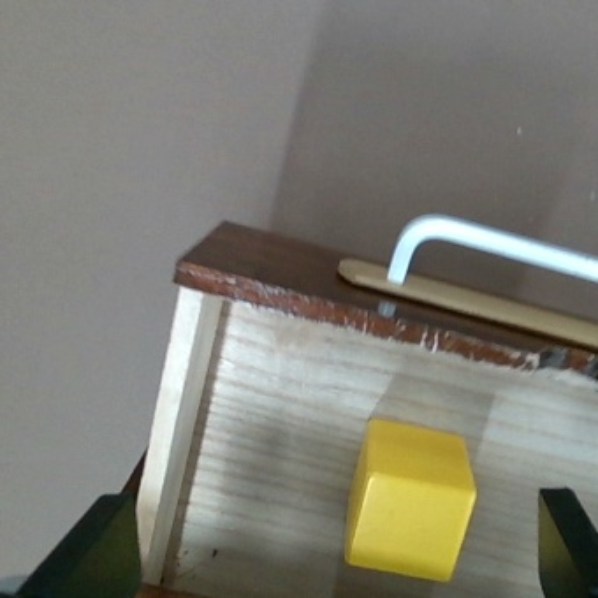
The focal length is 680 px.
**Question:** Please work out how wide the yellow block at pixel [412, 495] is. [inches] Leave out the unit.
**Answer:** 2.1

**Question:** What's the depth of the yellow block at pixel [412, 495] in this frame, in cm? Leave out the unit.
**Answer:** 29.4

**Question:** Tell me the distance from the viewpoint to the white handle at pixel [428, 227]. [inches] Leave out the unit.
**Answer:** 11.1

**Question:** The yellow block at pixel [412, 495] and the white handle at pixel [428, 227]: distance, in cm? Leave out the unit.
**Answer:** 11.6

